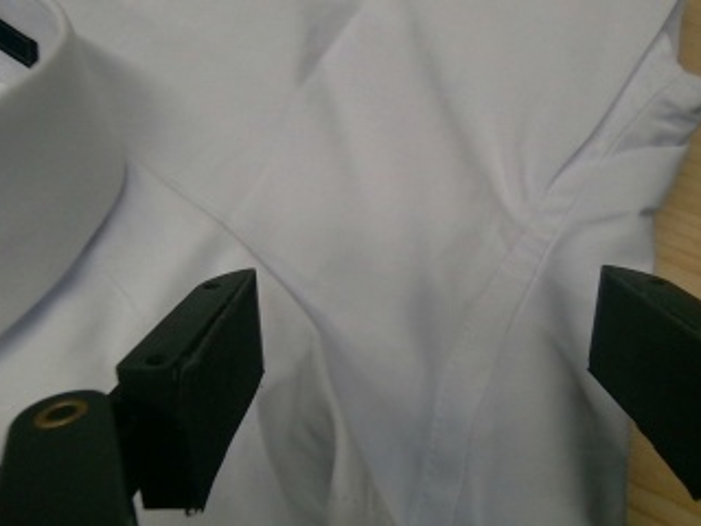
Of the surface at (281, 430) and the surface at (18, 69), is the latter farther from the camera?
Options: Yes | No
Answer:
Yes
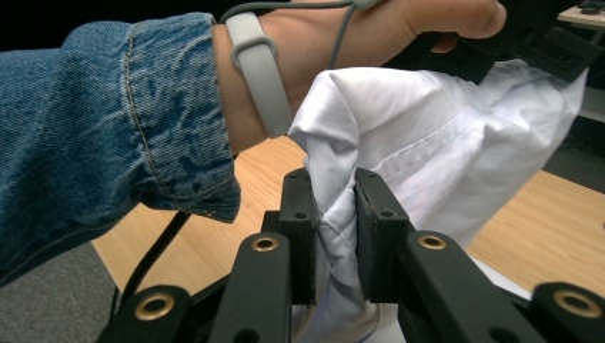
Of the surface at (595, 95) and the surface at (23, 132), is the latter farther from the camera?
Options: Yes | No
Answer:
No
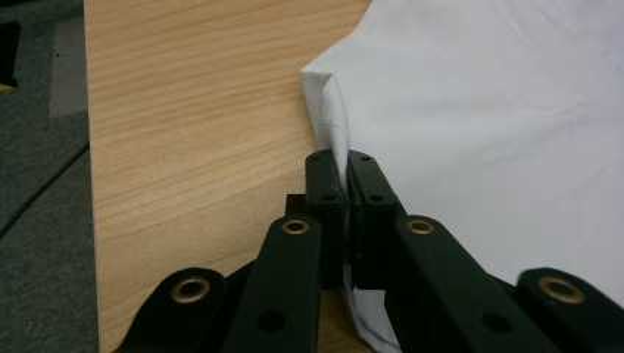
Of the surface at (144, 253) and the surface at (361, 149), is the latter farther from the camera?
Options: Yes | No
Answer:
Yes
